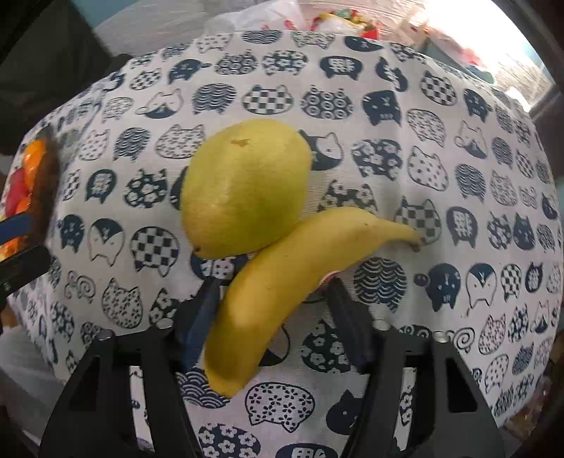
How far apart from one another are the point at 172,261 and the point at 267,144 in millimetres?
101

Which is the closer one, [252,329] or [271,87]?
[252,329]

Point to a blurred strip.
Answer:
(32, 176)

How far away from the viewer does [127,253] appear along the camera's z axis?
137mm

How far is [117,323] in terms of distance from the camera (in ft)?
0.41

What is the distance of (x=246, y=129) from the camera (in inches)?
3.53

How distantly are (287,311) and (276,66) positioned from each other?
7.73 inches

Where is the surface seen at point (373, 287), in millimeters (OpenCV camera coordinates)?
(63, 37, 122)

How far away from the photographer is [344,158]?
0.468ft

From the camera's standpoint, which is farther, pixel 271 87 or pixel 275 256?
pixel 271 87

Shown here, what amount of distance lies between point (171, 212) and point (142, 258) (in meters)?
0.04

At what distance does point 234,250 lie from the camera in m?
0.10

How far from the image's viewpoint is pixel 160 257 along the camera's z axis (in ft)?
0.45

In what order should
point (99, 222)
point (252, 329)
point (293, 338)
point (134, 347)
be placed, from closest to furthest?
point (134, 347) < point (252, 329) < point (293, 338) < point (99, 222)

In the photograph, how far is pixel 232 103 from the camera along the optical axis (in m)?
0.16

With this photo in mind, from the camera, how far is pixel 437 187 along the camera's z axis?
13.1cm

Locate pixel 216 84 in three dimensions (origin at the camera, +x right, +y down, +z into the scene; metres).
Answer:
(-0.050, -0.130, 0.160)

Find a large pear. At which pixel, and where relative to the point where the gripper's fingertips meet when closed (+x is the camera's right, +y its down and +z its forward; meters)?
(243, 190), offset (-0.013, -0.051, -0.044)

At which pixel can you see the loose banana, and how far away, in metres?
[282,275], 0.102 metres

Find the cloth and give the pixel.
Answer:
[458,176]
